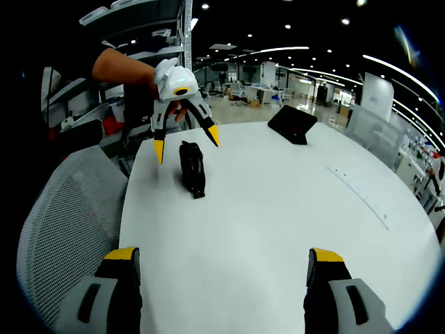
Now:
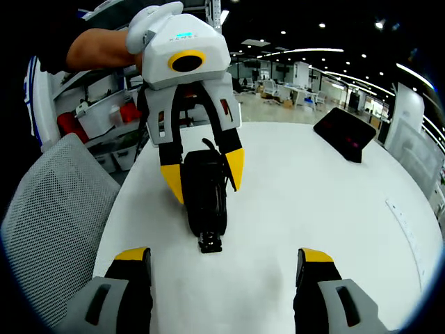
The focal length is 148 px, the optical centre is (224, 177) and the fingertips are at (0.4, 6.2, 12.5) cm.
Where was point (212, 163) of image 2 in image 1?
[194, 147]
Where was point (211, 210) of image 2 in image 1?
[196, 173]
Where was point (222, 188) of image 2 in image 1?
[201, 159]
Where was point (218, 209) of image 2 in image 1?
[200, 171]
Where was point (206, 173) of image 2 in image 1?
[192, 152]
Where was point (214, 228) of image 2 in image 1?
[199, 184]
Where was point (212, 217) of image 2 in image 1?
[197, 178]
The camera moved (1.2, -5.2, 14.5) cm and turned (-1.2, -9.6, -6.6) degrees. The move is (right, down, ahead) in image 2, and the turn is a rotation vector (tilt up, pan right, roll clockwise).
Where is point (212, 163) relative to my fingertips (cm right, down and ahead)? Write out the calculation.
Match in image 1: (194, 147)
Lens distortion: too large to triangulate
Estimated depth ~ 13.9 cm
Right of the camera = (x - centre x) * depth / focal length = (212 - 224) * 13.9 / 148 = -1.1 cm
Down from the camera = (y - centre y) * depth / focal length = (163 - 177) * 13.9 / 148 = -1.3 cm
From the fingertips = (right, down, depth) - fingertips = (-1.1, -1.3, 13.9) - (0.4, 6.2, 12.5) = (-1.5, -7.5, 1.4) cm
Between the fingers? no
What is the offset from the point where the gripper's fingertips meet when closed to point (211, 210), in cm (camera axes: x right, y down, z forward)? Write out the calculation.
Match in image 1: (196, 173)
Lens distortion: small
Without the rotation = (196, 173) rotated by (1.2, 9.6, 6.6) degrees = (222, 168)
Disparity in y = 168 - 210 = -42 px
Pixels from centre = 168 - 177 = -9 px
Depth = (focal length * move down - pixels from centre * move ahead) / disparity = (148 * (-5.2) - (-9) * 14.5) / (-42) = (-769.6 - (-130.5)) / (-42) = -639.1 / (-42) = 15.2 cm
Right of the camera = (x - centre x) * depth / focal length = (211 - 224) * 15.2 / 148 = -1.3 cm
Down from the camera = (y - centre y) * depth / focal length = (210 - 177) * 15.2 / 148 = 3.4 cm
From the fingertips = (right, down, depth) - fingertips = (-1.3, 3.4, 15.2) - (0.4, 6.2, 12.5) = (-1.7, -2.8, 2.7) cm
Between the fingers? no
